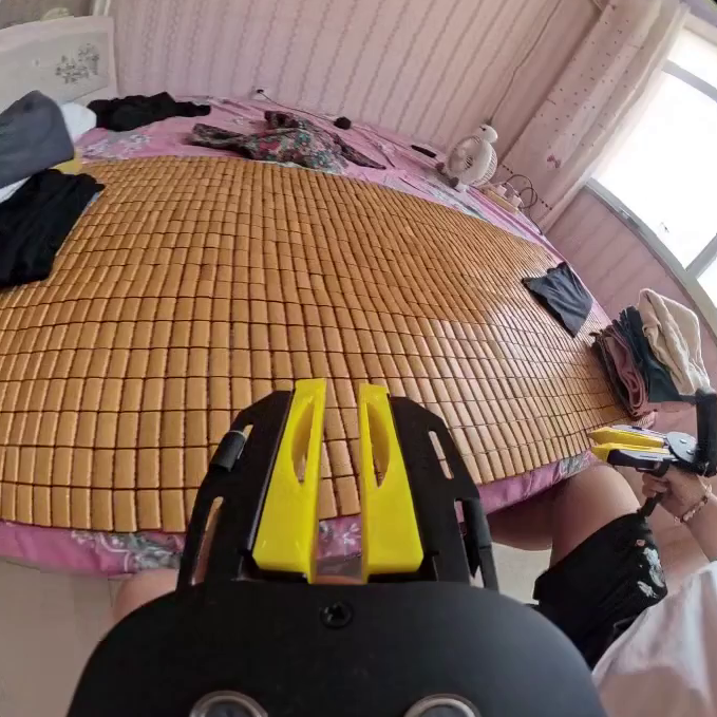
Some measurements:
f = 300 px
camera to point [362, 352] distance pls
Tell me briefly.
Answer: Roughly 45.9 cm from the viewpoint.
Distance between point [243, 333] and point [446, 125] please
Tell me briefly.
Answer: Around 252.3 cm.
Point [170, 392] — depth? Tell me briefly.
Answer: 31.5 cm or so.
